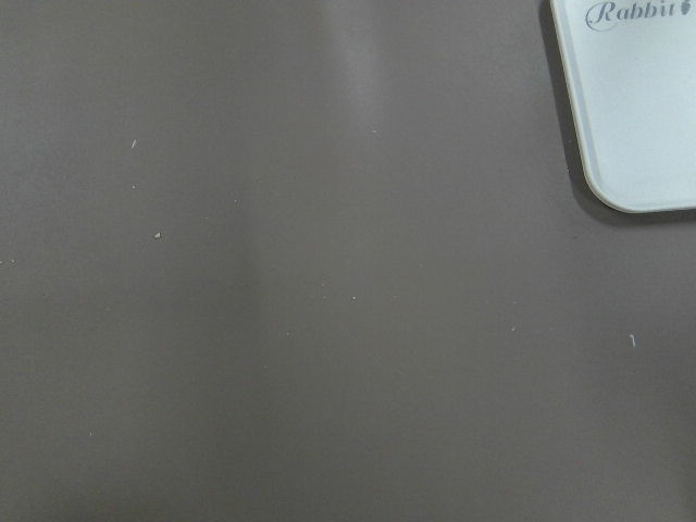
Taking depth into account, what's the distance between the point at (372, 505) and the point at (107, 297)? Answer in a sentence.
Answer:
distance from the point at (372, 505) to the point at (107, 297) is roughly 24 cm
Depth reading at the point at (107, 297)? Answer in a sentence.
Answer:
Measured from the camera, the point at (107, 297) is 37 cm away.
The point at (159, 498) is how far from the point at (237, 437)? Answer in a sentence.
Answer:
The actual distance between the point at (237, 437) and the point at (159, 498) is close to 6 cm.
Give the depth of the point at (237, 437) relative to the camera. Answer in a sentence.
Answer:
From the lens, the point at (237, 437) is about 34 cm away.
